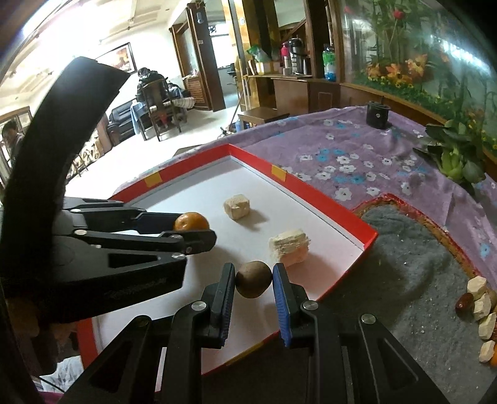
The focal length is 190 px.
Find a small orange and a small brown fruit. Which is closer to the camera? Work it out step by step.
Small orange: pixel (190, 220), depth ≈ 15.7 cm
Small brown fruit: pixel (254, 275), depth ≈ 11.3 cm
Compare the depths: 11.3 < 15.7
Closer: small brown fruit
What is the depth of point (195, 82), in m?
3.138
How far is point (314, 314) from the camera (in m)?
0.070
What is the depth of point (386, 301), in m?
0.121
